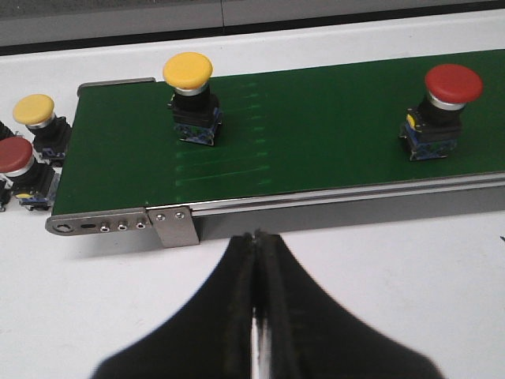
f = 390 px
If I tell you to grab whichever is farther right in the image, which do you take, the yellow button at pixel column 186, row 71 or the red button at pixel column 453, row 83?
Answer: the red button
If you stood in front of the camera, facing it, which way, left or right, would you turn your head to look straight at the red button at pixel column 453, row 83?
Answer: left
